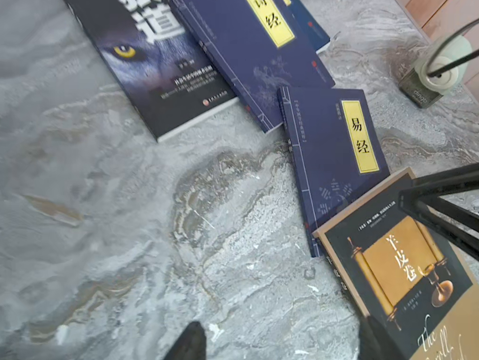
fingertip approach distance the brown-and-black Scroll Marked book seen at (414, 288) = 17.5cm
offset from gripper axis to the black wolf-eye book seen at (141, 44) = left: 15.2cm / up: 3.0cm
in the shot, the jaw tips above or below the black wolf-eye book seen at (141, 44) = below
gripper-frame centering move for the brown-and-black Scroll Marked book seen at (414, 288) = right: 14.0cm / down: 18.3cm
